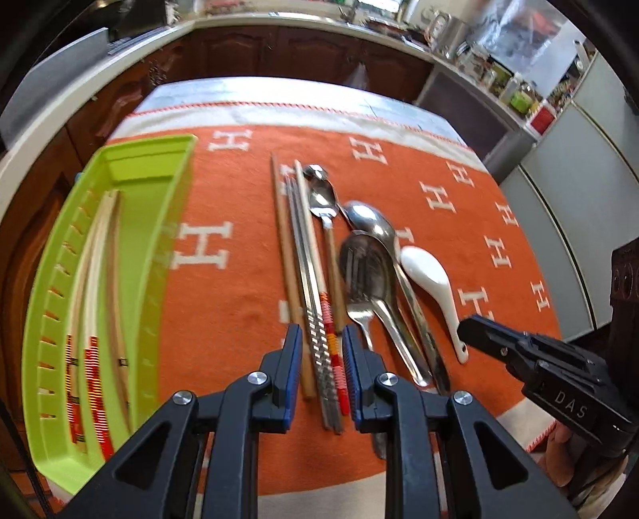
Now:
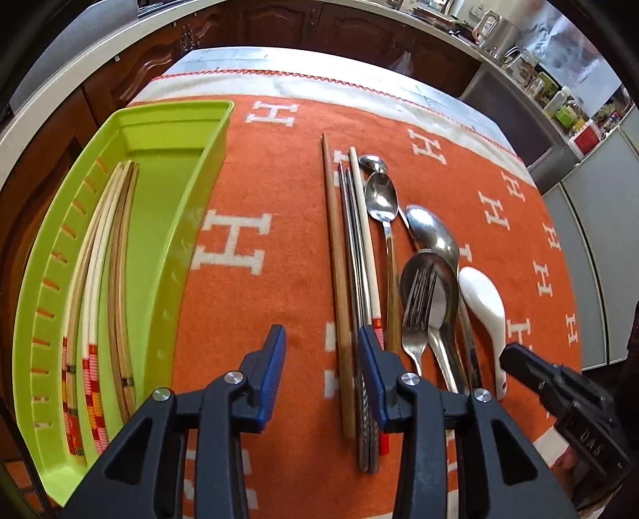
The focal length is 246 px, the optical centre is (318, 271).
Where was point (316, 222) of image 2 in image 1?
[267, 224]
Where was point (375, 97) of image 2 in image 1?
[321, 114]
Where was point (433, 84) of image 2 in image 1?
[386, 92]
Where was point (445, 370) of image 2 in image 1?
[394, 335]
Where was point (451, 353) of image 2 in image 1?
[398, 320]
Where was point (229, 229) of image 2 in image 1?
[198, 236]
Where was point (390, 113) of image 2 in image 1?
[333, 126]
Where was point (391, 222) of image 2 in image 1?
[333, 217]
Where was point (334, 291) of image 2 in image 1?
[284, 275]
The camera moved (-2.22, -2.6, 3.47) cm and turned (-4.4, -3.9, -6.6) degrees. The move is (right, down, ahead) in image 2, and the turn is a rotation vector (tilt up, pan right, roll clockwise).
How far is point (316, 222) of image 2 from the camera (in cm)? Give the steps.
Match in image 1: (267, 224)
Lens distortion: small
With the camera's turn undone = (267, 224) rotated by (4.4, 3.9, 6.6) degrees = (290, 200)
Disparity in x = 290 - 316 = -26 px
Pixels from centre = 290 - 318 = -28 px
Depth = (focal length · move right - pixels from centre · move ahead) / disparity = (246 · (-2.22) - (-28) · 3.47) / (-26) = (-546.12 - (-97.16)) / (-26) = -448.96 / (-26) = 17.3 cm
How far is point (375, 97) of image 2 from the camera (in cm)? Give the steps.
Match in image 1: (321, 114)
Lens distortion: too large to triangulate
Depth ≈ 26.1 cm
